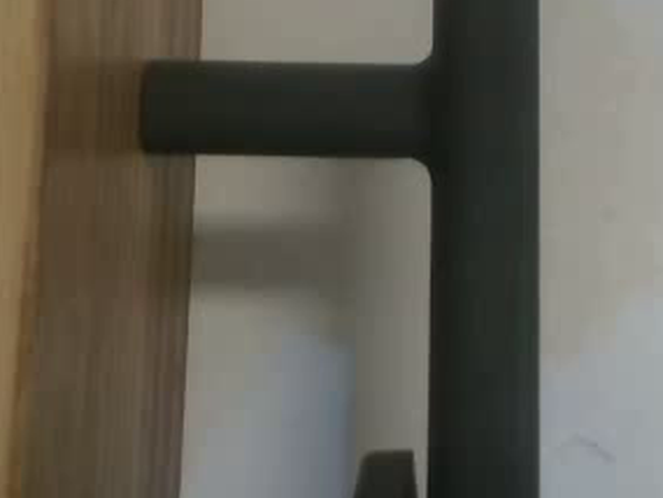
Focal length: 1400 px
Which lies at the greater depth: the spot at 503,296 or the spot at 282,266? Reply in plain English.
The spot at 282,266 sits farther back.

The spot at 405,312 — depth? Use cm. Reply in plain English.
Around 26.1 cm.

Is it the case that the black bar handle @ 482,287 lies farther from the camera than the spot at 203,12? Return a boolean.
false

